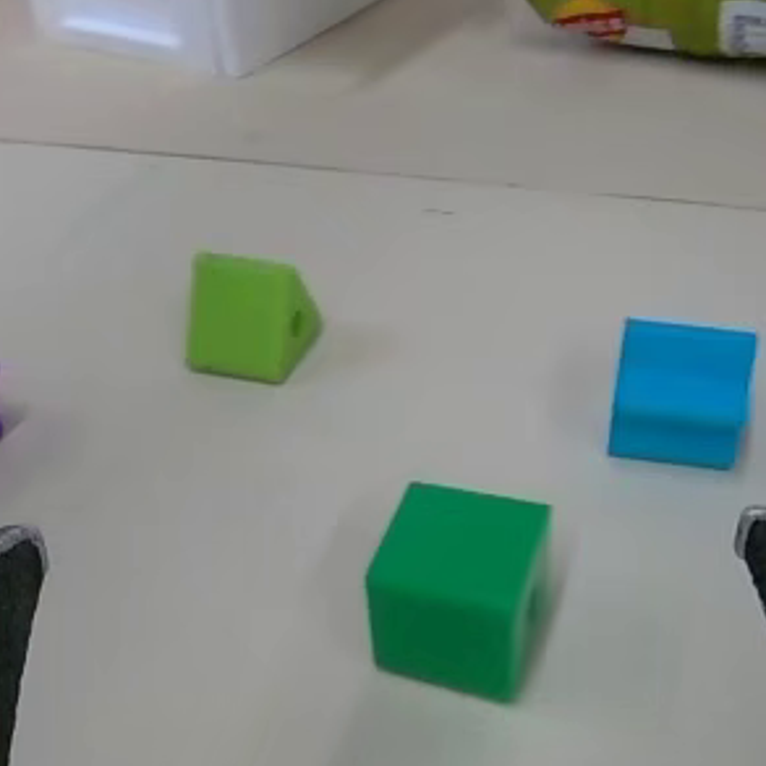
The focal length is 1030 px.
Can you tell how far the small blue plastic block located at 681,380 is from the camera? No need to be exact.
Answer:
I'd estimate 23 centimeters.
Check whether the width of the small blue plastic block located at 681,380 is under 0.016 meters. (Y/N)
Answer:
N
